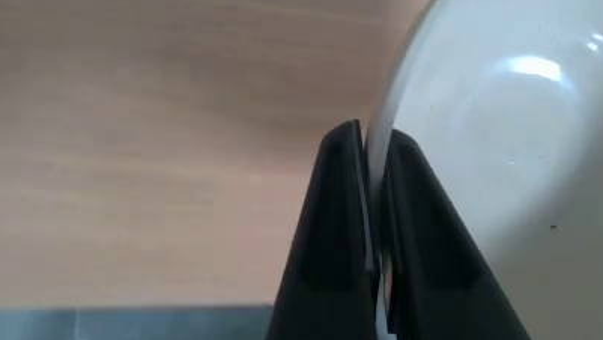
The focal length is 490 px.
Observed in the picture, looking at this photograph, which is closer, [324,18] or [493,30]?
[493,30]

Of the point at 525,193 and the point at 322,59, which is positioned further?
the point at 322,59

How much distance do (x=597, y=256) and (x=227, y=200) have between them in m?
0.160

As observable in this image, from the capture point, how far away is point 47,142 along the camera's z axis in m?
0.228

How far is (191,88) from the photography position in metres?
0.240

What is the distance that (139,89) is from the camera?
0.236m

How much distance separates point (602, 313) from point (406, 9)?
0.174 metres

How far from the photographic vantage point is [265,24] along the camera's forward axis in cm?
24.7

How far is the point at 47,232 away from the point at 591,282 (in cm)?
22.4

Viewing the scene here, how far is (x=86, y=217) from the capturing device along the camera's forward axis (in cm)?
23.1

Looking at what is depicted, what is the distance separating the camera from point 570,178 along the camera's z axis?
0.558 feet

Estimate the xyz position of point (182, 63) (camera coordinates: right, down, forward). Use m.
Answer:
(-0.056, -0.051, 0.239)

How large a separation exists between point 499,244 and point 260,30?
15.3cm

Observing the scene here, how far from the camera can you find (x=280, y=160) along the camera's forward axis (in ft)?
0.811

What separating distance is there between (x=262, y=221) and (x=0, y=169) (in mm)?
118

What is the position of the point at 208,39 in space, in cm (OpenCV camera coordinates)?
(-4.5, -6.3, 24.2)

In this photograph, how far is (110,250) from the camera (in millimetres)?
232

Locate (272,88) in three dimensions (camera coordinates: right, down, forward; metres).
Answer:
(-0.014, -0.041, 0.247)

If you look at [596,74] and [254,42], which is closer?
[596,74]

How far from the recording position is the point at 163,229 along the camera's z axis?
0.776 ft

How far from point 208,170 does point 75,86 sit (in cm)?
7.1
